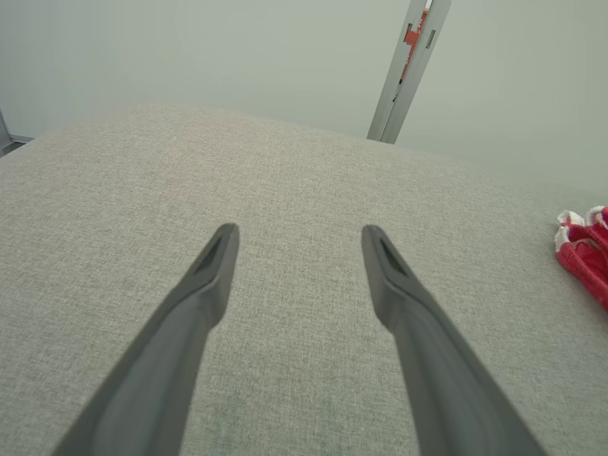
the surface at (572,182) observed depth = 0.809 metres
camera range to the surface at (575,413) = 0.180 metres
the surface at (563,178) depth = 0.806 metres
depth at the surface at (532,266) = 0.266 metres
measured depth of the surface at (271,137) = 0.377 metres
